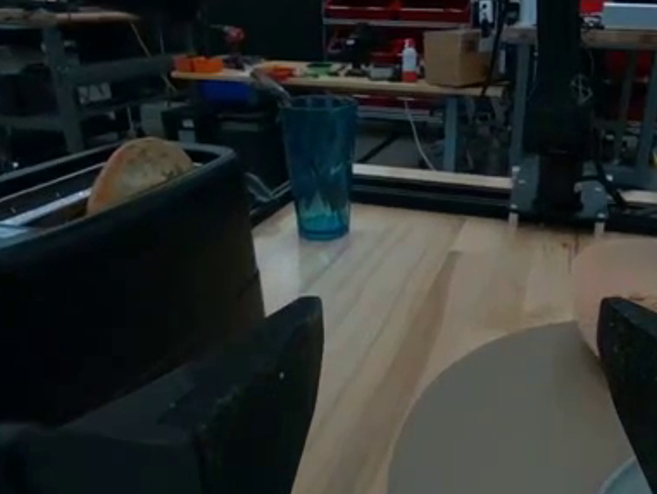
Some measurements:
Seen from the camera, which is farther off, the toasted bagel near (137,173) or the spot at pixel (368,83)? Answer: The spot at pixel (368,83) is the farther one.
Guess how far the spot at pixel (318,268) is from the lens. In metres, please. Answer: Looks like 0.606 metres.
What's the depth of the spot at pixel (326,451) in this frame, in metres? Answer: I'd estimate 0.365 metres.
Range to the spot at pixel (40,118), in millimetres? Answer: Looks like 3677 millimetres.
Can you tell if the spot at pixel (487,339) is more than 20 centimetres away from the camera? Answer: yes
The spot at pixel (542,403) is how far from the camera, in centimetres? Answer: Depth: 38.4 centimetres.
